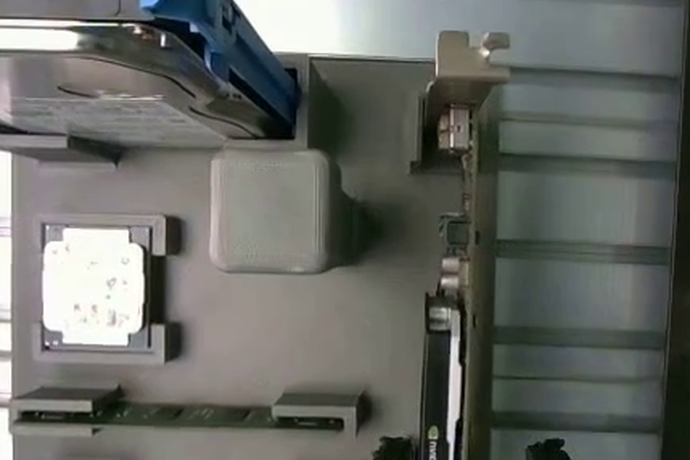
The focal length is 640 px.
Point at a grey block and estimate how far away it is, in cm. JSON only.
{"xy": [272, 211], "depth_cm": 14.5}
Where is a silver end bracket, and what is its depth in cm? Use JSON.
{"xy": [460, 81], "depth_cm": 16.9}
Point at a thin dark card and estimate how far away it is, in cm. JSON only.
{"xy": [441, 393], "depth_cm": 21.4}
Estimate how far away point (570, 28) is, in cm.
28.8
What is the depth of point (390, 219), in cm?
28.7
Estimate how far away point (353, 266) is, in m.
0.288
